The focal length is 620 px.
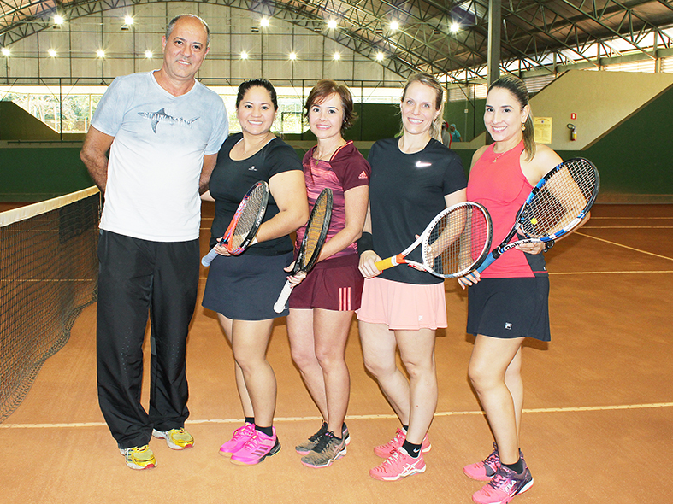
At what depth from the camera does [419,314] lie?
106 inches

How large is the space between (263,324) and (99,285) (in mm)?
784

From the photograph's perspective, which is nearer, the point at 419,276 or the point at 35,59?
the point at 419,276

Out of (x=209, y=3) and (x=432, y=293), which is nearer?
(x=432, y=293)

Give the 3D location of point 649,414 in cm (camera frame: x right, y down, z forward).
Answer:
(182, 95, 362)

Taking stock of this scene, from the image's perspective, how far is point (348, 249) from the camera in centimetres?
277

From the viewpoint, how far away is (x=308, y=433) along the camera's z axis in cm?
335

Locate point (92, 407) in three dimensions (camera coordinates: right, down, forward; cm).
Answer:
(-141, 91, 359)

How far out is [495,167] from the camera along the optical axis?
2.66 metres

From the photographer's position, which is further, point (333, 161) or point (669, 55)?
point (669, 55)

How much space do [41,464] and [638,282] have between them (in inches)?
256

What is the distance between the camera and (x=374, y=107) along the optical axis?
817 inches

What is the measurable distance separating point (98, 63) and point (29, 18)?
3477 millimetres

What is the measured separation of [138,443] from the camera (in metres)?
2.92

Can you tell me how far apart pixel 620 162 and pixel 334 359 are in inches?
600

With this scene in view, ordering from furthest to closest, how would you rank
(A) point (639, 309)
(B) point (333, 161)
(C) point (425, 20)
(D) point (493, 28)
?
(C) point (425, 20)
(D) point (493, 28)
(A) point (639, 309)
(B) point (333, 161)

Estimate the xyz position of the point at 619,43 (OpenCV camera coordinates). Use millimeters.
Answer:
(10484, -7745, 23005)

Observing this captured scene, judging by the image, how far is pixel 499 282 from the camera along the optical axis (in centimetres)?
262

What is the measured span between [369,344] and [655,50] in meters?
22.4

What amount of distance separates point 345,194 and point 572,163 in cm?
95

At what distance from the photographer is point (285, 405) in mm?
3716

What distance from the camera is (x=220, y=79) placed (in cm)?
2633

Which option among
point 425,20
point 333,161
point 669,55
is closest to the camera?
point 333,161
